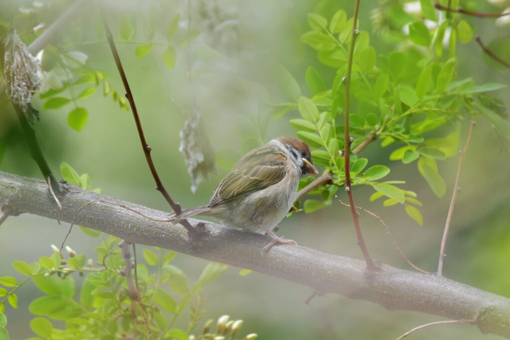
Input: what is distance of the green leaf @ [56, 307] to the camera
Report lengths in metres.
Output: 0.638 metres or so.
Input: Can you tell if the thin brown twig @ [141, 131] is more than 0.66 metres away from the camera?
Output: No
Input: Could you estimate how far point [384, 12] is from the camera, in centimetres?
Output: It's roughly 80.1 centimetres from the lens.
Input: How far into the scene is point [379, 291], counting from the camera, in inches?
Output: It's roughly 22.9 inches from the lens.
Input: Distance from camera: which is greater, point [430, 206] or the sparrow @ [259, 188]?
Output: I think point [430, 206].
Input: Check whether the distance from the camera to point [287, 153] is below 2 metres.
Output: Yes
